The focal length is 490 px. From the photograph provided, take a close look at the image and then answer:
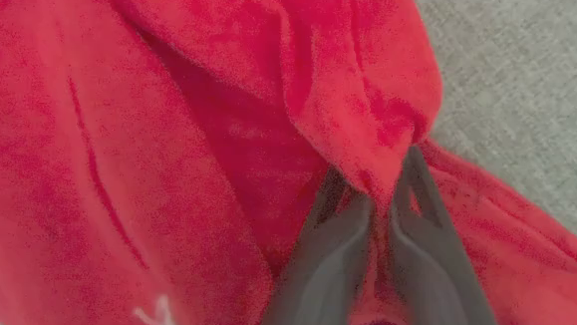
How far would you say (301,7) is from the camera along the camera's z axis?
0.334ft

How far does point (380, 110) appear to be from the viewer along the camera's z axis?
0.099m

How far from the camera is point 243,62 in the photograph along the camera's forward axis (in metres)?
0.107

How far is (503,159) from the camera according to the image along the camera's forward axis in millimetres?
103

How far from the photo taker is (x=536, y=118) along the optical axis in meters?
0.099

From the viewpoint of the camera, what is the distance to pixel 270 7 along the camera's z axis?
0.346ft

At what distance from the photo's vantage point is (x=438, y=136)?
0.104 metres

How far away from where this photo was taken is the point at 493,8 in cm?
9.5
